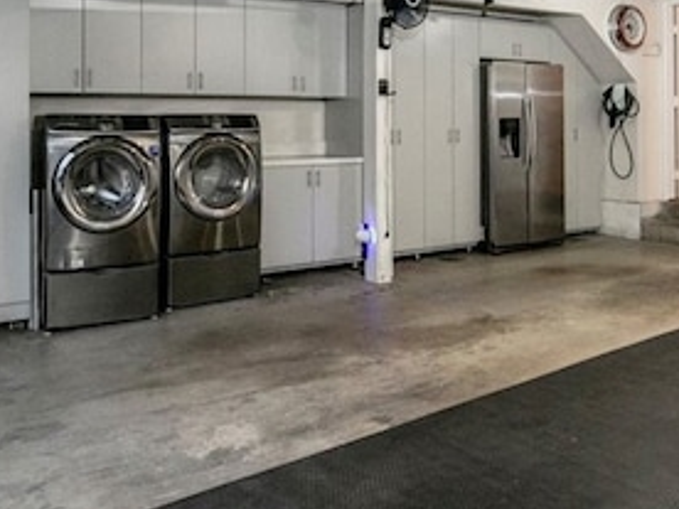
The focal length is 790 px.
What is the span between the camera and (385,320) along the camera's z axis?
5.21m

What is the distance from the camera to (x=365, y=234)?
21.8 ft

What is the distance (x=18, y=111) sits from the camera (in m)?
5.23

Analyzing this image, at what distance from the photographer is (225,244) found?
582 cm

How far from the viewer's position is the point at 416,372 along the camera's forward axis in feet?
13.5

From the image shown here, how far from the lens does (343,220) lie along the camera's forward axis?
682cm

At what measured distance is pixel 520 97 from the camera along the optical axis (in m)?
7.55

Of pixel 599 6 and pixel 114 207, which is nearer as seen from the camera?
pixel 114 207

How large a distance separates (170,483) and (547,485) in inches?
53.4

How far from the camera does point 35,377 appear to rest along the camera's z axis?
170 inches

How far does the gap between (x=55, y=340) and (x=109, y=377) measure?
3.14ft

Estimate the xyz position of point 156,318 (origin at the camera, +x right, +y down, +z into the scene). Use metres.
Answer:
(-1.20, 0.43, 5.50)

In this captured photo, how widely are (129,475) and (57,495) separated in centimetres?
25

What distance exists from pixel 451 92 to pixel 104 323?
12.6ft

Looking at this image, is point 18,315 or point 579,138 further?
point 579,138

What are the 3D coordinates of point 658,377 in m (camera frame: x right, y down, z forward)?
(1.61, 0.62, 3.79)

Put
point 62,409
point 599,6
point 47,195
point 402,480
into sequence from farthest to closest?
point 599,6 → point 47,195 → point 62,409 → point 402,480

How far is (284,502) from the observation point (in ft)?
8.95

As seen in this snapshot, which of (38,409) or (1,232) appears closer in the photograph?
(38,409)

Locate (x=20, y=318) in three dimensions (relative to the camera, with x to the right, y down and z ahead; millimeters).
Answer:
(-2010, 408, 5382)

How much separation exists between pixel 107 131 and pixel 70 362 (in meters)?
1.52

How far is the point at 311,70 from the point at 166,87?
4.10ft

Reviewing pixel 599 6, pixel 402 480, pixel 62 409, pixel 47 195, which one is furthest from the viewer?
pixel 599 6
